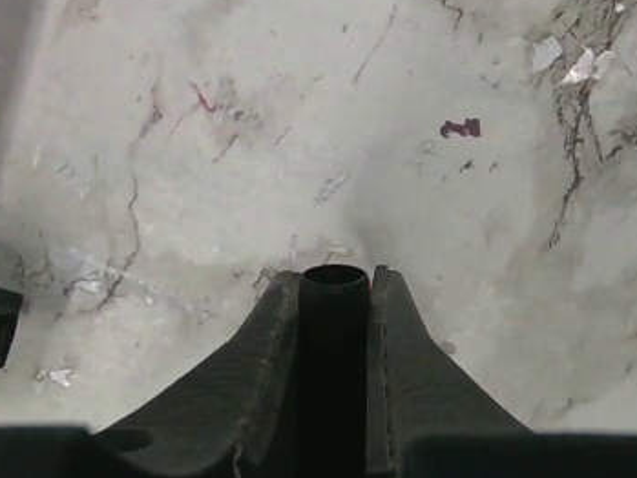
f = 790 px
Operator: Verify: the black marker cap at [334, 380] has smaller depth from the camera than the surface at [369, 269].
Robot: Yes.
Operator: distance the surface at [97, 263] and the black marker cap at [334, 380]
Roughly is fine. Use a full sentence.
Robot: The straight-line distance between the surface at [97, 263] and the black marker cap at [334, 380] is 89 millimeters.
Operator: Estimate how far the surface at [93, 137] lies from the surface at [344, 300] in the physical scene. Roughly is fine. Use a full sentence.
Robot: In the real scene, the surface at [344, 300] and the surface at [93, 137] are separated by 91 millimeters, point to point.
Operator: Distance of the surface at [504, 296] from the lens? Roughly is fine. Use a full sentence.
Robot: The distance from the camera to the surface at [504, 296] is 189 millimeters.
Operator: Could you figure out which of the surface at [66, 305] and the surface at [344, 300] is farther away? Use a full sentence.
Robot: Seen from the camera, of the surface at [66, 305] and the surface at [344, 300] the further one is the surface at [66, 305].
